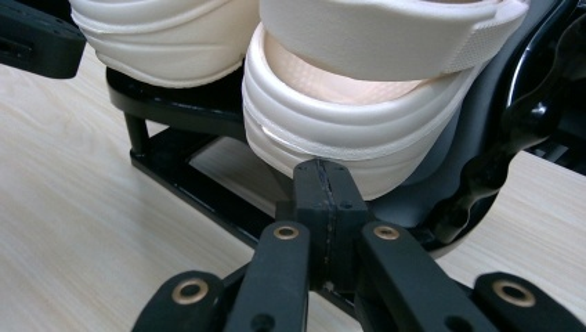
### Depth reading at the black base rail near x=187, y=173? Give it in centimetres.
27.6 centimeters or so.

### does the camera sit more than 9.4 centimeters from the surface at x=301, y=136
yes

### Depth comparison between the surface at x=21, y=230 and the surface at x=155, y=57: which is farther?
The more distant is the surface at x=21, y=230.

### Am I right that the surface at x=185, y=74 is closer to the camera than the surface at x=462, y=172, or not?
no

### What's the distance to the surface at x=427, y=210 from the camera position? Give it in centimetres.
About 15.4 centimeters from the camera.

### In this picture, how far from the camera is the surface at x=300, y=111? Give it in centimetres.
12.3 centimeters, roughly.

